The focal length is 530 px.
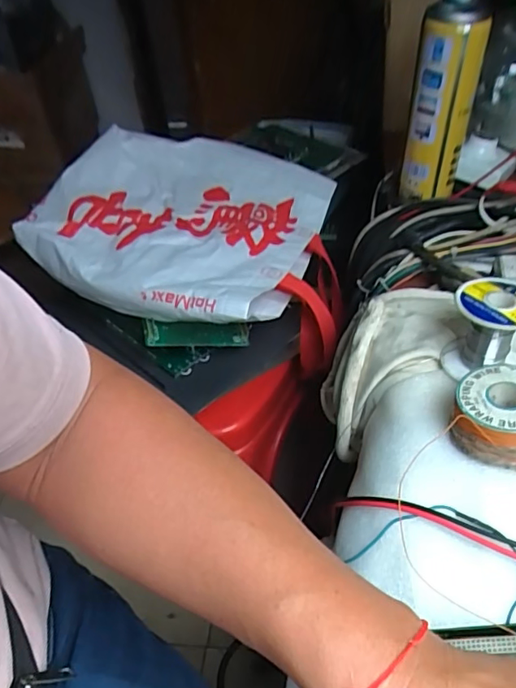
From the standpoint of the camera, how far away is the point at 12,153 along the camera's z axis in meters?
1.433

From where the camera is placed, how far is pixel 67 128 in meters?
1.428

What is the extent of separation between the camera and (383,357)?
1.542 feet

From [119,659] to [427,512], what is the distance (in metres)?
0.245

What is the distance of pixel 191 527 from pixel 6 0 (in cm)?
131.9

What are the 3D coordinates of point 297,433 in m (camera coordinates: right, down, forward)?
(0.064, 0.147, 0.866)

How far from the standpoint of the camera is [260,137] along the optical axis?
0.902m

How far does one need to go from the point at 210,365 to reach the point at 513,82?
484mm

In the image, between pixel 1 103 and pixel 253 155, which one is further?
pixel 1 103

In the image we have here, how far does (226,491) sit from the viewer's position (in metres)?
0.251

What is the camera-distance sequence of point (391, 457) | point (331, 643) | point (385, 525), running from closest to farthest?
1. point (331, 643)
2. point (385, 525)
3. point (391, 457)

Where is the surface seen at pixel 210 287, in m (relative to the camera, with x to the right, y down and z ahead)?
(-0.050, -0.059, 0.581)

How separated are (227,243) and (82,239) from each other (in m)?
0.167

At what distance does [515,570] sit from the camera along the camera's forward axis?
11.93 inches

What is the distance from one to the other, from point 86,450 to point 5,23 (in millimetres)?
1287

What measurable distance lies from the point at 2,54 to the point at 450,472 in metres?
1.350

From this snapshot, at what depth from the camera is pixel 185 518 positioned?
0.241 m

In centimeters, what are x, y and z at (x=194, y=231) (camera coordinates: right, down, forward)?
(-7.7, -13.5, 67.5)

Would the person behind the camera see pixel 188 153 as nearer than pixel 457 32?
No

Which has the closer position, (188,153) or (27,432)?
(27,432)

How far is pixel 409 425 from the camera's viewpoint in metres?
0.398

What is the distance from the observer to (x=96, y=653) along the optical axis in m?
0.370

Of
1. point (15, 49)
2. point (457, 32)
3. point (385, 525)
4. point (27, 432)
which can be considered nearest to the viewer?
point (27, 432)
